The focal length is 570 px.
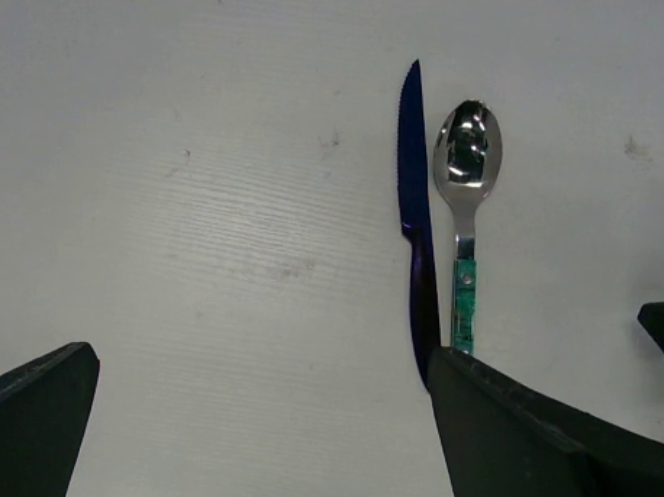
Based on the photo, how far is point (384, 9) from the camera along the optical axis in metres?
0.394

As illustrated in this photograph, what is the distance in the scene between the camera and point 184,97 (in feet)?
1.223

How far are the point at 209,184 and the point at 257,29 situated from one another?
0.111 metres

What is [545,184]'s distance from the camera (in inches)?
14.72

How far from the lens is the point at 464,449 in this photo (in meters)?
0.124

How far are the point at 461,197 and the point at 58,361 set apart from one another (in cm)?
27.9

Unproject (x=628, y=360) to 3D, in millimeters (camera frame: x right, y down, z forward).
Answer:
(179, 68, 353)

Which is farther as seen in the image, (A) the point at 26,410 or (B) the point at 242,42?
(B) the point at 242,42

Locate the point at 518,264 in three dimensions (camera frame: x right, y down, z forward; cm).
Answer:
(11.5, 1.0, 36.2)

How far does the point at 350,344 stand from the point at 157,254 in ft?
0.435

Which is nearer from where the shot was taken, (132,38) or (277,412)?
(277,412)

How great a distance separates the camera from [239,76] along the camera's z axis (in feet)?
1.240

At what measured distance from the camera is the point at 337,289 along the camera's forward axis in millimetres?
352

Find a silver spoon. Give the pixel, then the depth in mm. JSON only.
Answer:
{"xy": [466, 197], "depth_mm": 355}

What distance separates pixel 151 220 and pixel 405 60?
19.6 centimetres

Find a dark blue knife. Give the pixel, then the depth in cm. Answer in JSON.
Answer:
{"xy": [412, 212], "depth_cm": 36.2}

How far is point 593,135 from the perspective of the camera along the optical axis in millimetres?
383

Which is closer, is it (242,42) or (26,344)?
(26,344)

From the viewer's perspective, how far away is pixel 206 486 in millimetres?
321
